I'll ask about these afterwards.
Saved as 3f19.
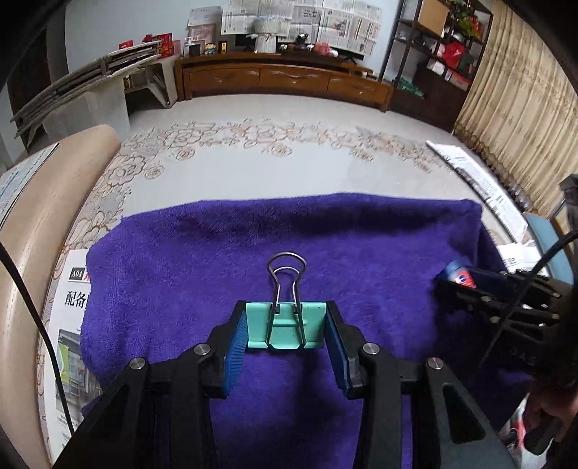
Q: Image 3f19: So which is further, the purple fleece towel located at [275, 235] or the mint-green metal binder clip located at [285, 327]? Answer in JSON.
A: {"answer": "purple fleece towel"}
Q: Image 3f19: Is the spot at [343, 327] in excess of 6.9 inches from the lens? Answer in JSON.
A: {"answer": false}
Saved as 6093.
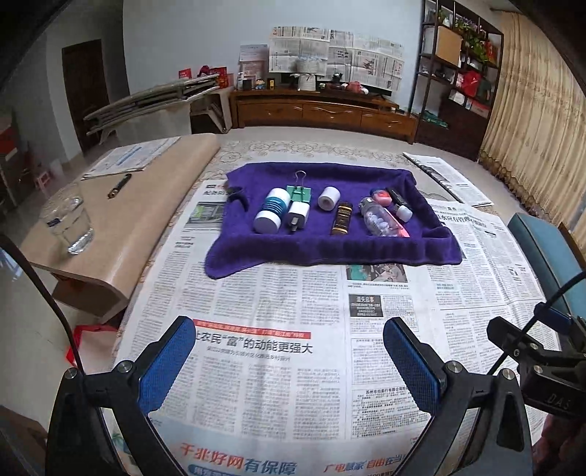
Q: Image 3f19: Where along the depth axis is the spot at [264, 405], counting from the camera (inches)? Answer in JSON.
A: {"answer_in": 4.0}
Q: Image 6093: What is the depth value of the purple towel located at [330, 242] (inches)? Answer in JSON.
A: {"answer_in": 10.7}
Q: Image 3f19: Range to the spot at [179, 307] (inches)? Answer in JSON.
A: {"answer_in": 4.9}
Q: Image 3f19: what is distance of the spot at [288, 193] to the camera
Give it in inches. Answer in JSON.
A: {"answer_in": 8.0}
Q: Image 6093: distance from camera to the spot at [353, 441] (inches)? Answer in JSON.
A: {"answer_in": 6.0}
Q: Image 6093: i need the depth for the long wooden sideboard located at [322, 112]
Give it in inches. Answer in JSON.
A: {"answer_in": 69.3}
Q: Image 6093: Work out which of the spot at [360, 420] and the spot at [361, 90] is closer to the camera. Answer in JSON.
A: {"answer": "spot at [360, 420]"}
